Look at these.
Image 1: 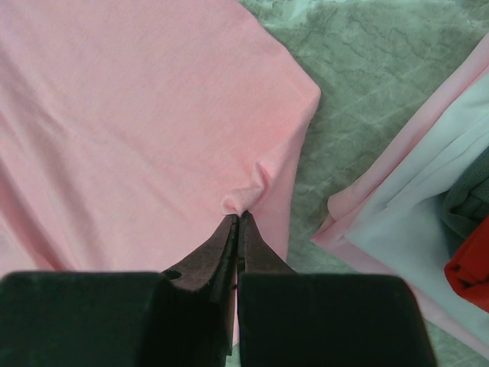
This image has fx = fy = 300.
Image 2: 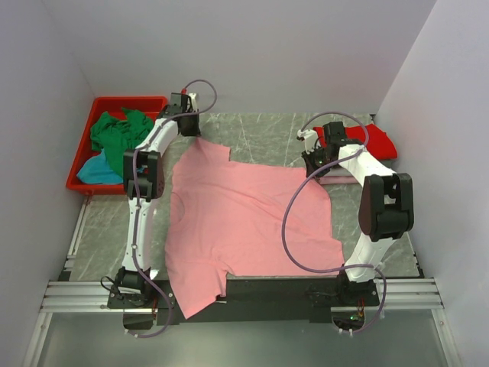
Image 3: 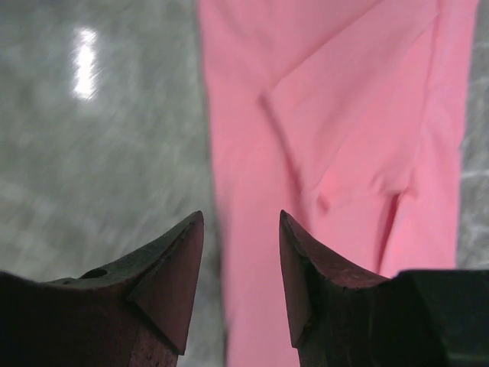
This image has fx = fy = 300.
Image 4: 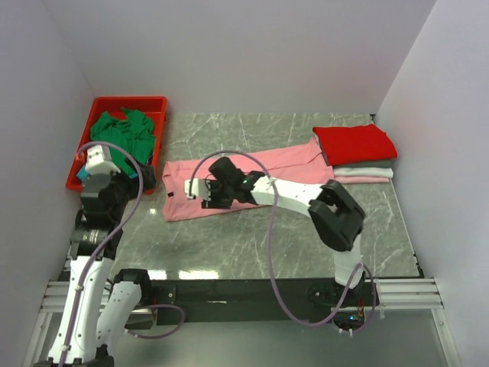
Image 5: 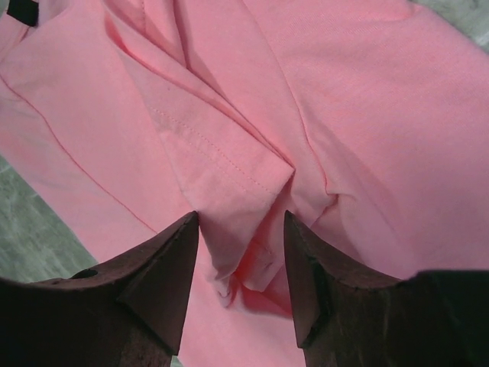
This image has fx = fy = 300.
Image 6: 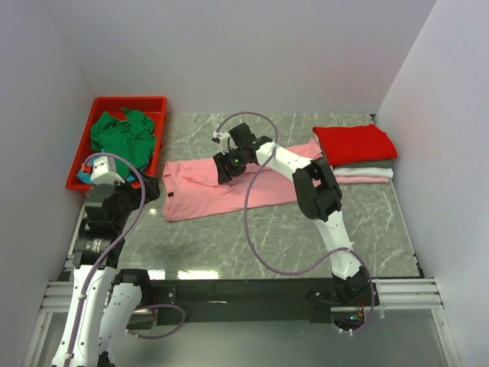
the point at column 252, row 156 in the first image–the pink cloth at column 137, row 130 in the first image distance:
7.6 cm.
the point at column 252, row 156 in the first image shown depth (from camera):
19.1 cm.
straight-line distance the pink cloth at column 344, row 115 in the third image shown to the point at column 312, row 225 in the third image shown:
9.6 cm.
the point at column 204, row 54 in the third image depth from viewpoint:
21.3 cm.
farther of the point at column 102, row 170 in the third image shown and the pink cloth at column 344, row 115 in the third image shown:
The pink cloth at column 344, row 115 in the third image shown.
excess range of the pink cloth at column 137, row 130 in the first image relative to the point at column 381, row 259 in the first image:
2.7 cm.
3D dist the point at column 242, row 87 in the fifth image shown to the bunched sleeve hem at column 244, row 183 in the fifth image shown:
4.7 cm.
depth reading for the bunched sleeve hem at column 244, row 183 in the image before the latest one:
14.8 cm.
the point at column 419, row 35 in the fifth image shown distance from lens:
11.5 cm.
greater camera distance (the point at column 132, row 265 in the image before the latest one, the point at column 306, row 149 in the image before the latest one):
The point at column 306, row 149 in the image before the latest one.
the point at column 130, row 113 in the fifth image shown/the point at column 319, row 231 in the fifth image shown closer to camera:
The point at column 319, row 231 in the fifth image shown.
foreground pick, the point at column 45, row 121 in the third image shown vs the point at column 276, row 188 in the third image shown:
The point at column 45, row 121 in the third image shown.
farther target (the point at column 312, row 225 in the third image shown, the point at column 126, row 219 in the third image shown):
The point at column 312, row 225 in the third image shown.
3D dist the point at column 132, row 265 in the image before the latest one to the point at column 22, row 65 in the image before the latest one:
18.8 cm.
